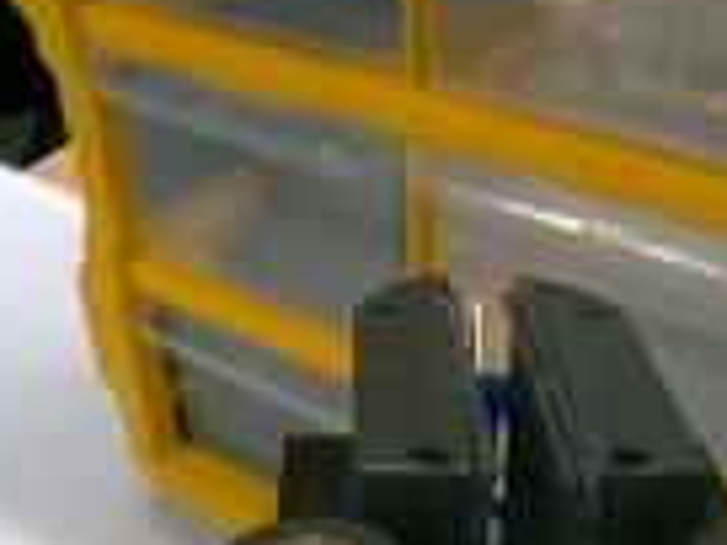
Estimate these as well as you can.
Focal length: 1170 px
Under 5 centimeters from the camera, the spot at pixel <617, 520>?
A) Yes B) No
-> B)
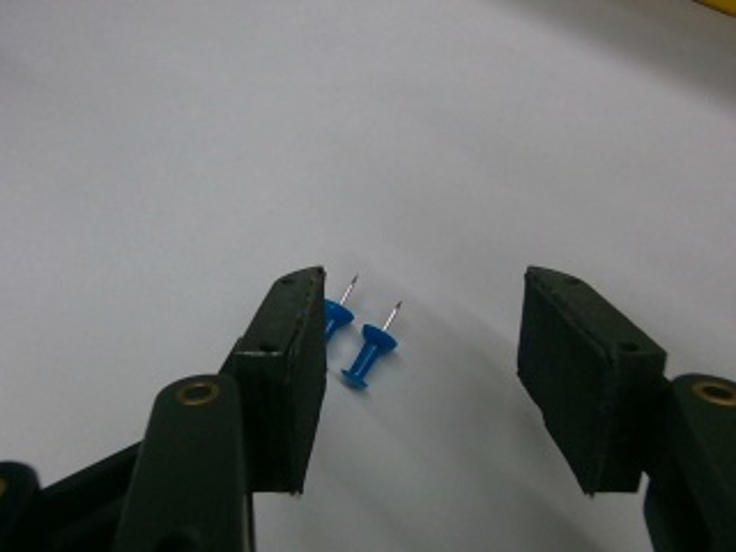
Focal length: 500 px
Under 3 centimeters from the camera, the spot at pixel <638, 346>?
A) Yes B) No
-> B)
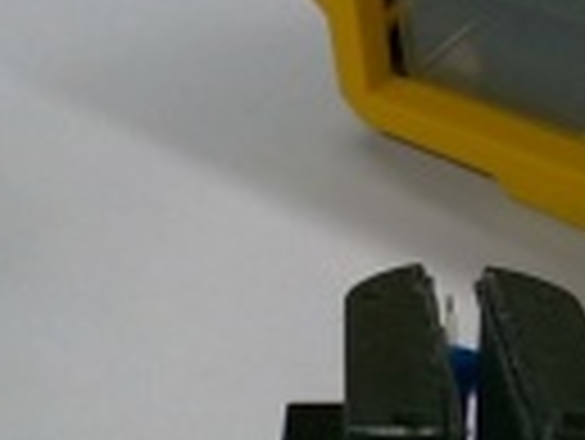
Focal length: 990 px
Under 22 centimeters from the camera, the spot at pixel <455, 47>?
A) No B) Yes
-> A)
